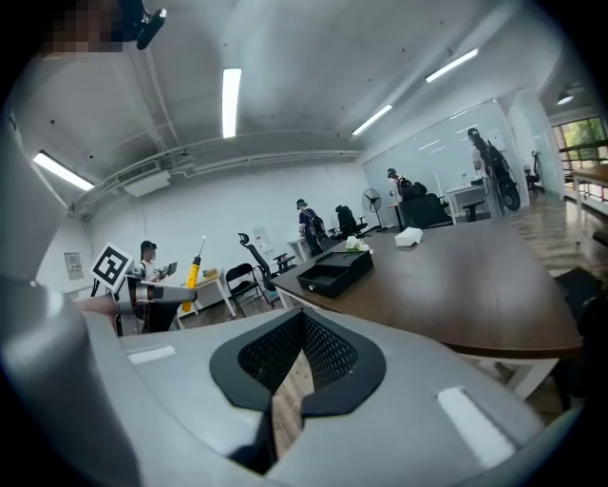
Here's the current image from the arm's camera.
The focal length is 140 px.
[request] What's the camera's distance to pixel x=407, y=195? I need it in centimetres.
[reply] 141.3
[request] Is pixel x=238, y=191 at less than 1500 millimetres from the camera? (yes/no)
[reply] No.
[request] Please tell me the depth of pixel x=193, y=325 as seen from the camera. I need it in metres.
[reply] 1.992
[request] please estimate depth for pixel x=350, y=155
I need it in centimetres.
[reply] 435.8
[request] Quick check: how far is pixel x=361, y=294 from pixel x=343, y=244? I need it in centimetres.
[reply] 81.6
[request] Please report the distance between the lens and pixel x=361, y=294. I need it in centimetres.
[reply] 43.4
